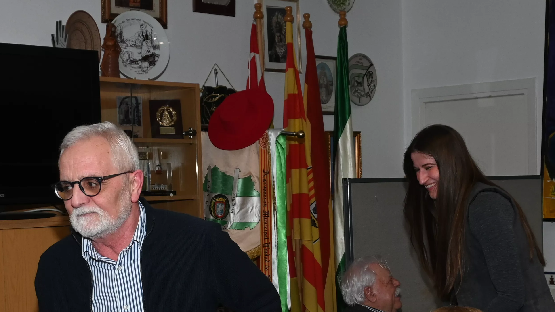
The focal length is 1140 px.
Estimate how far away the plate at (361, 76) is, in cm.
693.1
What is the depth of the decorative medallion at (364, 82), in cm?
693.1
